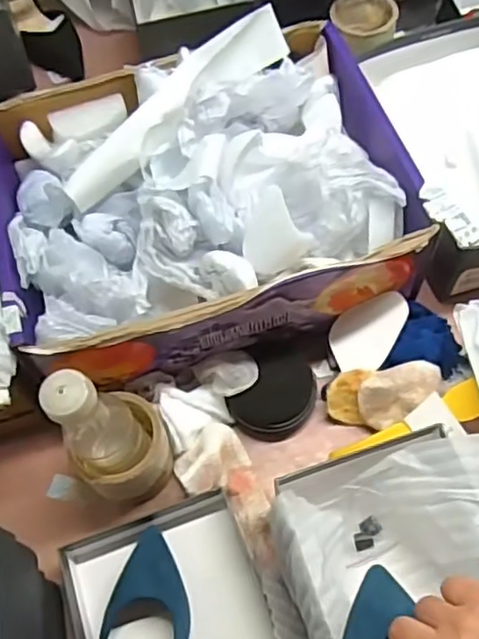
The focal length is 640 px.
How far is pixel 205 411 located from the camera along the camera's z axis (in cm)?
63.8

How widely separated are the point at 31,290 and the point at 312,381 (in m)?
0.290

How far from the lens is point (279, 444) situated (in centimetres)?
64.3

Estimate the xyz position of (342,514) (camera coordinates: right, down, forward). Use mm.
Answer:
(94, 178, 565)

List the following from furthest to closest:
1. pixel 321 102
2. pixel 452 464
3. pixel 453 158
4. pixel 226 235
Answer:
pixel 453 158, pixel 321 102, pixel 226 235, pixel 452 464

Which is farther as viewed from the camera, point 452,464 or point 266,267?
point 266,267

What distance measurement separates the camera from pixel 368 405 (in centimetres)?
62.6

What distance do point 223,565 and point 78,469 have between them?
6.34 inches

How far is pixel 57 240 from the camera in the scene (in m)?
0.606

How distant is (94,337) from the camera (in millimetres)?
557

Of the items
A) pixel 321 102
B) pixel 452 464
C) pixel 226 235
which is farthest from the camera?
pixel 321 102

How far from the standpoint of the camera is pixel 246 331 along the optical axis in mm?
629

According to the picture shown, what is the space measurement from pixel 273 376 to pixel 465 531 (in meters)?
0.239

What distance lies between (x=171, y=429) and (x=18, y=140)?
362mm

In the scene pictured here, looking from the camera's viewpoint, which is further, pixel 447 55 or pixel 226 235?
pixel 447 55

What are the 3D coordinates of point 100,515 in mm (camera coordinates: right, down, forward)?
(-138, 195, 621)

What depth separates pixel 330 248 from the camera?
652 millimetres

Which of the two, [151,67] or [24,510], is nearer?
[24,510]

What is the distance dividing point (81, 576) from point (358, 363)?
1.121 feet

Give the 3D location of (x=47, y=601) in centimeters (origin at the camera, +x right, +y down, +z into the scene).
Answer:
(-16.2, 23.9, 52.5)

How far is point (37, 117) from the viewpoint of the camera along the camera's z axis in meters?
0.720

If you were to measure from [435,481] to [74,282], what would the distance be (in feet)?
1.161

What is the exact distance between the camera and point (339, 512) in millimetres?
565
